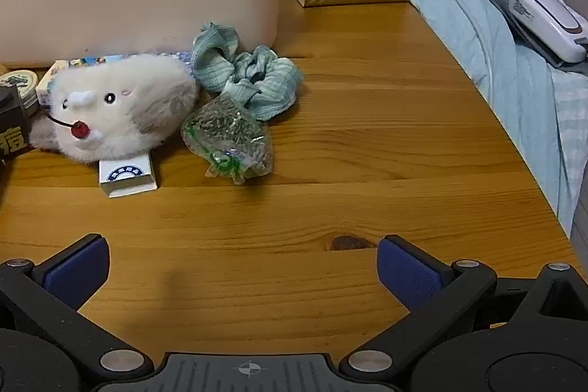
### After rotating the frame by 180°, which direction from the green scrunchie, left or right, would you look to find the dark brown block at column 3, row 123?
right

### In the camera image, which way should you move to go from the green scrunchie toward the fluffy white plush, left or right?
left

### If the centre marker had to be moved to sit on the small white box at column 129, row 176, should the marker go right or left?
left

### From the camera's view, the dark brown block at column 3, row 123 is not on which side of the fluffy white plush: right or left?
right

